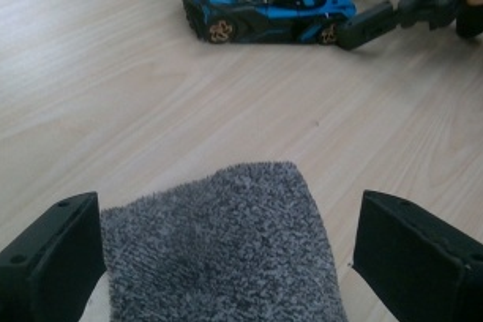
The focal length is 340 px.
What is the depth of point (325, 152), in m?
0.218
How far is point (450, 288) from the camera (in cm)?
6.5
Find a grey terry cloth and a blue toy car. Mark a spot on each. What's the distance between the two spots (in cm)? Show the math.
Grey terry cloth: at (229, 311), depth ≈ 13.0 cm
Blue toy car: at (288, 21), depth ≈ 25.1 cm
Difference in the image plane ≈ 17.9 cm
Depth difference = 25.1 − 13.0 = 12.1 cm
Distance = √(difference in the image plane² + depth difference²) = √(17.9² + 12.1²) = 21.6 cm
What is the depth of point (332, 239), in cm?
18.7
